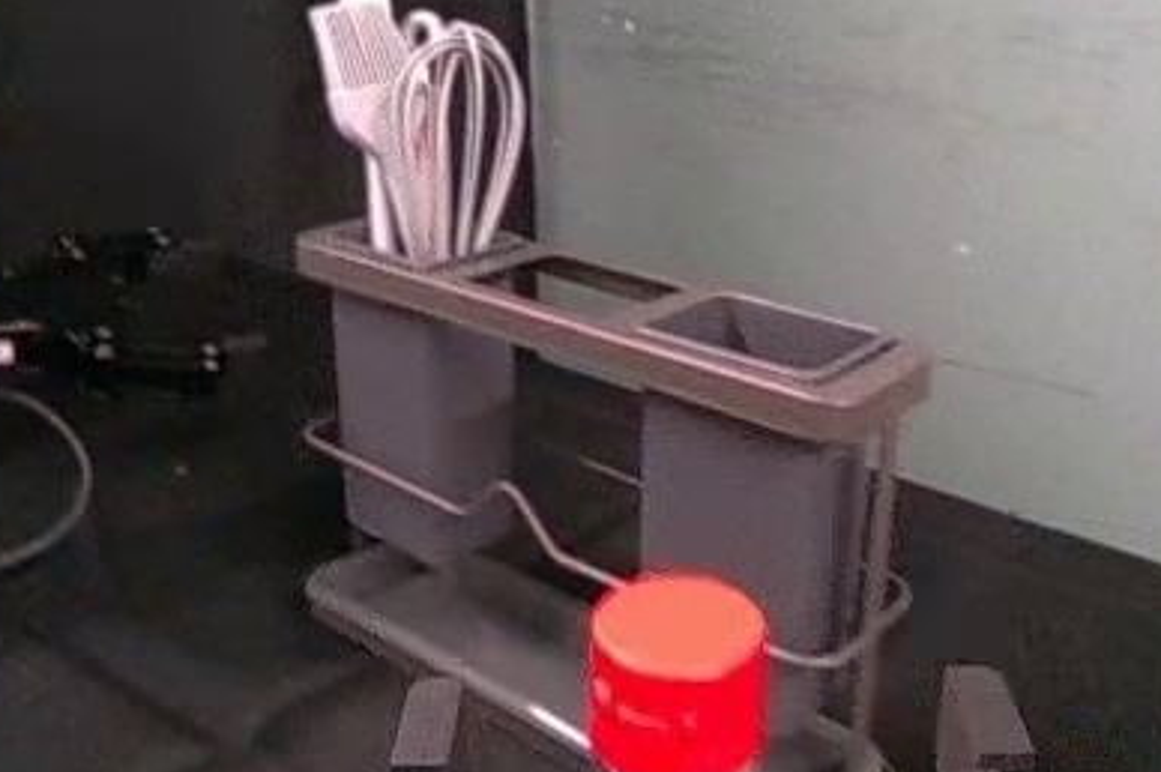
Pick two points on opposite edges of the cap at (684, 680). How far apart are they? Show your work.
Real size ≈ 2.8 cm
Opposite edges: (590, 680), (764, 680)
Size in the image = 764 − 590 = 174 px
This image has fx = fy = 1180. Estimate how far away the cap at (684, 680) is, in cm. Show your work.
Depth = focal length × real size ÷ size in the image = 1180 × 2.8 ÷ 174 = 19.0 cm
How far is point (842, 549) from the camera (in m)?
0.354
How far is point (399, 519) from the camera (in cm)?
44.9
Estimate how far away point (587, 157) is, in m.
1.078
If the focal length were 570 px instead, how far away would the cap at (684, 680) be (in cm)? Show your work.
Depth = focal length × real size ÷ size in the image = 570 × 2.8 ÷ 174 = 9.2 cm
